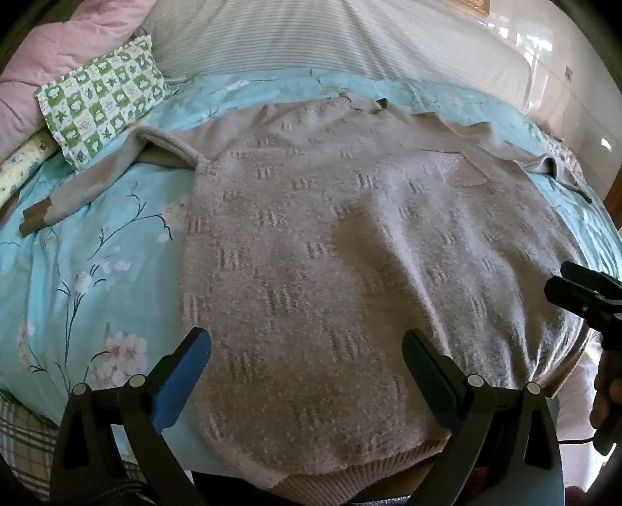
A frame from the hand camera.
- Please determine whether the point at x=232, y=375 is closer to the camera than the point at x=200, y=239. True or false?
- true
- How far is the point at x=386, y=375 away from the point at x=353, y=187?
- roughly 17.2 centimetres
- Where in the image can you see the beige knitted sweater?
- x=331, y=253
